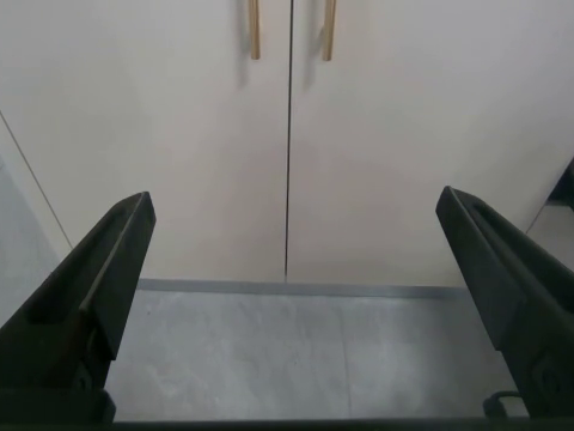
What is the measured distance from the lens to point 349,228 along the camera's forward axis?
69.5cm

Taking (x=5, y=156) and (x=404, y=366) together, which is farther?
(x=404, y=366)

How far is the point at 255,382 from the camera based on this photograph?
77.6 cm

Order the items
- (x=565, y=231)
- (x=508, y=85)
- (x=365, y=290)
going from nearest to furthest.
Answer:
(x=508, y=85) < (x=565, y=231) < (x=365, y=290)

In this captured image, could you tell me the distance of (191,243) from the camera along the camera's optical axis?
72.4 cm

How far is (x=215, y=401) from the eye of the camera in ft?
2.447

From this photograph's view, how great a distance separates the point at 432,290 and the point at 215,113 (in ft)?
2.158

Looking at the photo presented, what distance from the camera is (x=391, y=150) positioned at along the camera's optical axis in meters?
0.578

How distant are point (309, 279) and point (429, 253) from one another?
23.9 centimetres

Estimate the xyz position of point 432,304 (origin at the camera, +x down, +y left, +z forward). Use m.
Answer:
(0.208, -0.337, 0.917)

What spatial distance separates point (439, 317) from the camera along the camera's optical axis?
89.3cm

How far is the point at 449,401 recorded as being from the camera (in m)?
0.757

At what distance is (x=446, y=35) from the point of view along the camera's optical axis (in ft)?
1.526

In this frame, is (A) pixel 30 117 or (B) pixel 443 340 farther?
(B) pixel 443 340

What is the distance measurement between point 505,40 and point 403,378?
623 mm

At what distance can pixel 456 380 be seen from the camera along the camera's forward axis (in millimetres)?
788

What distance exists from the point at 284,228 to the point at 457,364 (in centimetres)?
47.1

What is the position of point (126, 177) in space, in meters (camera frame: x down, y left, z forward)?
(-0.060, 0.258, 0.613)

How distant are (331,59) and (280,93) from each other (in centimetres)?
7.9

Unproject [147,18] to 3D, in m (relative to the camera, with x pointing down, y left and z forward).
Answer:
(-0.230, 0.163, 0.449)

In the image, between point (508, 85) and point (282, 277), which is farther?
point (282, 277)

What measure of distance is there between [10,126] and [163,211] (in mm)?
255

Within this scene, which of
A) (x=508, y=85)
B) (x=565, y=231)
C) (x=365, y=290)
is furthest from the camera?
(x=365, y=290)
